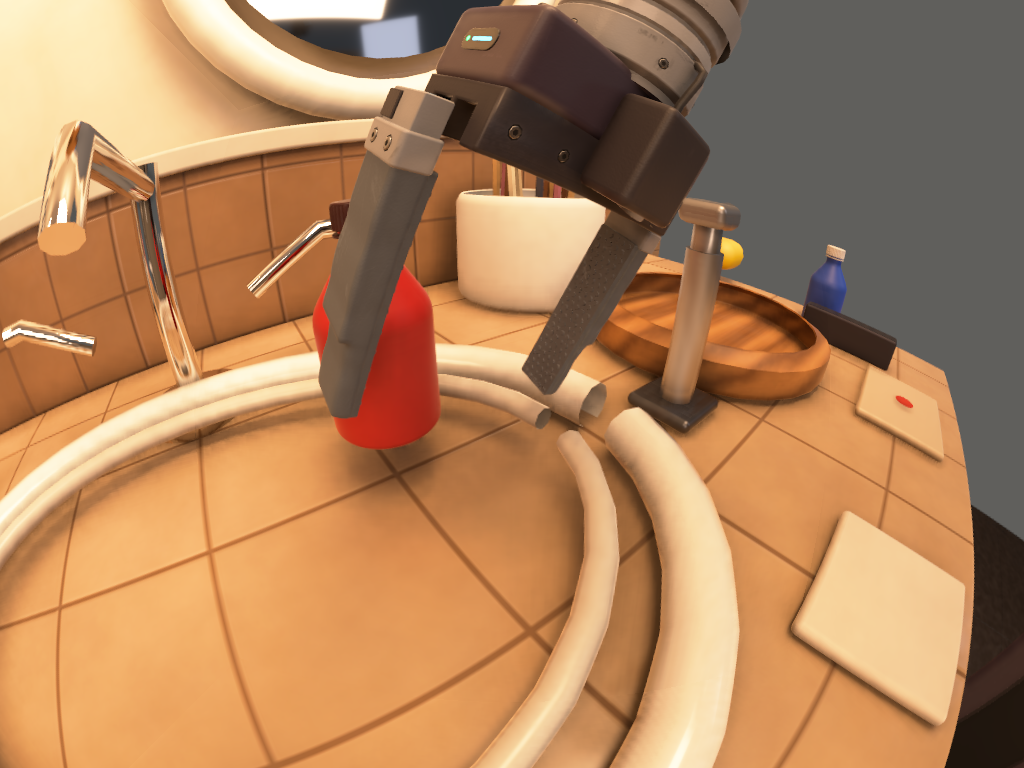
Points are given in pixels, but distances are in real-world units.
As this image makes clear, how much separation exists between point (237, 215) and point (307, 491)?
0.361 meters

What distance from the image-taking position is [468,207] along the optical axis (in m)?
0.451

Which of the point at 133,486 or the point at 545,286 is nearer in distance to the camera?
the point at 133,486

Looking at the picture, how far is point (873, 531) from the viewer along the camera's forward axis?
172mm

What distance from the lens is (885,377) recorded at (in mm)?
352

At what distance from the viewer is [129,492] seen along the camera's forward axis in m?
0.198

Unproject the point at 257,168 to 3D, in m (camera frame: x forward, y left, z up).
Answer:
(0.362, 0.298, 0.253)

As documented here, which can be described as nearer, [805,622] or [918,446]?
[805,622]

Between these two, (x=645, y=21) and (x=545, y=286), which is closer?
(x=645, y=21)

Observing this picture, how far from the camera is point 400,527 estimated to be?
20.8 cm

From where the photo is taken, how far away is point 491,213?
43.4 cm

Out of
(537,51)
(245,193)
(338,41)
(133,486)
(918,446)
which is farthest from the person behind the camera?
(338,41)

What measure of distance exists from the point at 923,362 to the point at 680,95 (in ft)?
2.337

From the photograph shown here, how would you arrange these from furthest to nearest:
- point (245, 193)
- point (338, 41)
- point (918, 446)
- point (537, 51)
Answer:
1. point (338, 41)
2. point (245, 193)
3. point (918, 446)
4. point (537, 51)

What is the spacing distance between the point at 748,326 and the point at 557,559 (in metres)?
0.428

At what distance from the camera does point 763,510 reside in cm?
21.3

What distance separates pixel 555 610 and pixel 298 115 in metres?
0.959

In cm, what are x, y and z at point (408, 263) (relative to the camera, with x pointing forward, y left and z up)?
(55.1, 14.8, 17.3)

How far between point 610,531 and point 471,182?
54.2 centimetres

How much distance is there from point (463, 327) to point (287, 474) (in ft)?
0.865

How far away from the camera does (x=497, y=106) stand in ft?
0.285

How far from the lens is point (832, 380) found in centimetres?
36.2

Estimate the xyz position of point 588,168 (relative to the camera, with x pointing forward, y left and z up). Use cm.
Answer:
(11.4, -2.4, 6.8)
